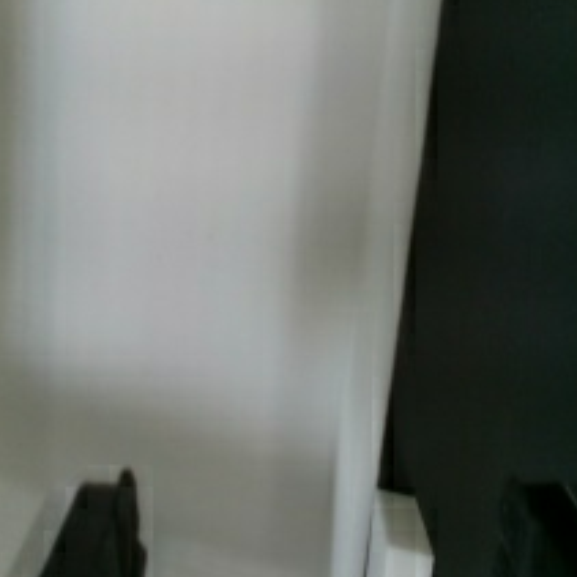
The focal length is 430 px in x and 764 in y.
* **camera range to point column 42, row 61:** 0.20 metres.
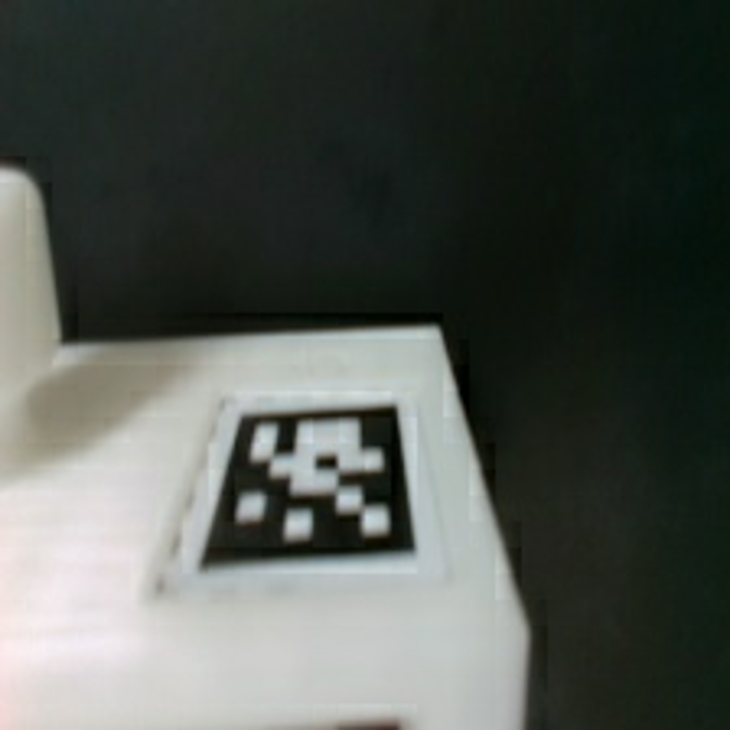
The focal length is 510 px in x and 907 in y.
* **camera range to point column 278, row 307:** 0.09 metres.
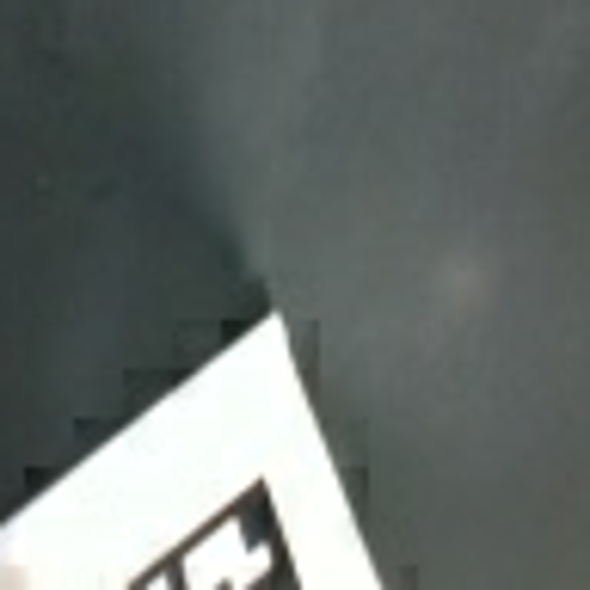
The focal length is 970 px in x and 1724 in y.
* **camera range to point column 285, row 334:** 0.15 metres.
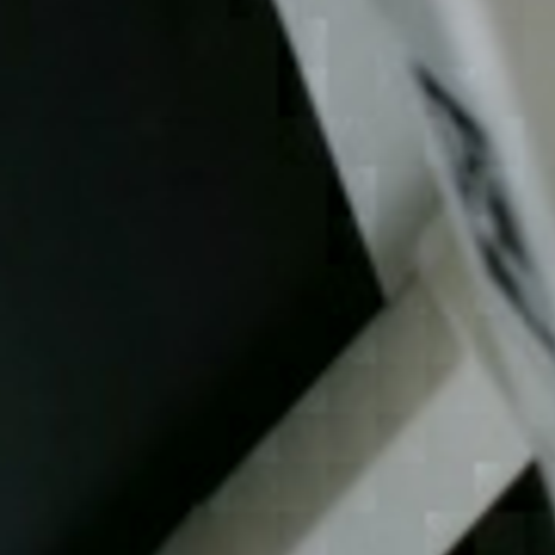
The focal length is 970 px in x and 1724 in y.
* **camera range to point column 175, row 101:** 0.21 metres.
